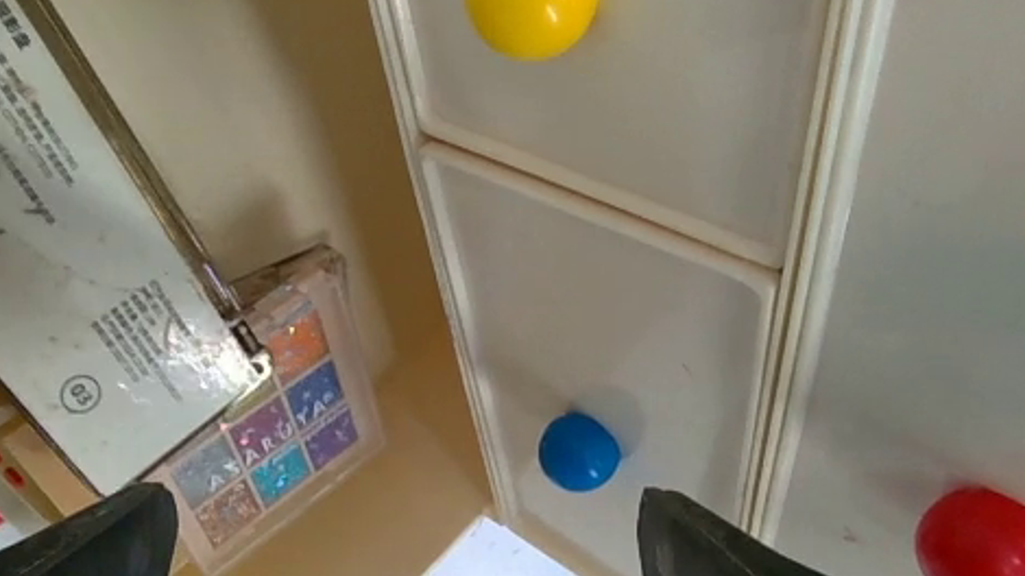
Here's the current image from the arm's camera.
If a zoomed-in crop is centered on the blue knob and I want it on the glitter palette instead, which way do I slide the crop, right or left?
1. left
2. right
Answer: 1
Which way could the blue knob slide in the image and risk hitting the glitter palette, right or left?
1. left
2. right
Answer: 1
